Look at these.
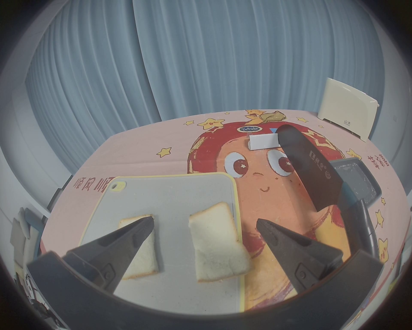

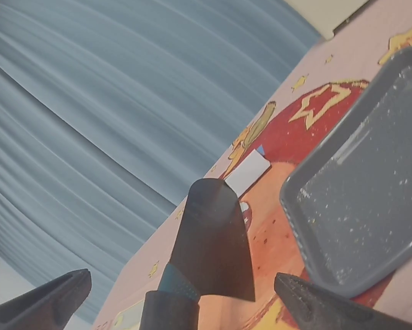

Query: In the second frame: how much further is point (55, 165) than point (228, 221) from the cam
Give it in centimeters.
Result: 95.9
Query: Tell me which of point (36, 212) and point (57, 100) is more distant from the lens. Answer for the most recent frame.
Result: point (36, 212)
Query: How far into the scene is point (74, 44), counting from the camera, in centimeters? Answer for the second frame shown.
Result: 83.6
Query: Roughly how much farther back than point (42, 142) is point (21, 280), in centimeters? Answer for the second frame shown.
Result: 89.8
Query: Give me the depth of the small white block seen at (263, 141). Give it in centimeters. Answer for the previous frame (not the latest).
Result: 19.9
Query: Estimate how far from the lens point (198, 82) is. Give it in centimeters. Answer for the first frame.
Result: 71.7
